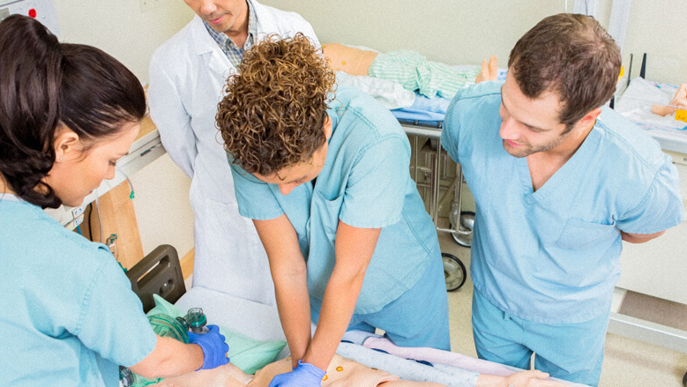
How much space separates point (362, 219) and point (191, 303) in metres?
0.89

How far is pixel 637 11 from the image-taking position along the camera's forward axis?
2587mm

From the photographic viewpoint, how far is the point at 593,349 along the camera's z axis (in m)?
1.57

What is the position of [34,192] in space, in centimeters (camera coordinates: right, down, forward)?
(-44, 0, 90)

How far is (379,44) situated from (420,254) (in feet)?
6.21

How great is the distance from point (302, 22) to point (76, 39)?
1.08 meters

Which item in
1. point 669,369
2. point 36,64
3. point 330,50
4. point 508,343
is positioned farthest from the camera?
point 330,50

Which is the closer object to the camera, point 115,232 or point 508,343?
point 508,343

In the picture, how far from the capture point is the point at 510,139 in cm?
123

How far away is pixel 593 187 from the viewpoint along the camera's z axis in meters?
1.33

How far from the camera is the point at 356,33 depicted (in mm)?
3208

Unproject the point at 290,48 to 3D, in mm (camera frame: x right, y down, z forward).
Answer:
(-91, -250, 1090)

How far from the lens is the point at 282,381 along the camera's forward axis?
139 cm

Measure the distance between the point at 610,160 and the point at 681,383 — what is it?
147 cm

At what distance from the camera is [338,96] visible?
1.29 metres

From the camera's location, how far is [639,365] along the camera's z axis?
2382 mm

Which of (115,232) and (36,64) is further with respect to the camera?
(115,232)

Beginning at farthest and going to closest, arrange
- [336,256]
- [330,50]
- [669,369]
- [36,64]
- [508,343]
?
[330,50]
[669,369]
[508,343]
[336,256]
[36,64]

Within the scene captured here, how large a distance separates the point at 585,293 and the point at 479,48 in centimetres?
174

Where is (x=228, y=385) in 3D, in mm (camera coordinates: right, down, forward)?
(-289, 485, 1567)

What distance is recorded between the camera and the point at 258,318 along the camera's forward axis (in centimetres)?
188

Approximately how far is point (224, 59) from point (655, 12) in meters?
1.87

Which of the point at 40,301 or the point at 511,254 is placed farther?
the point at 511,254
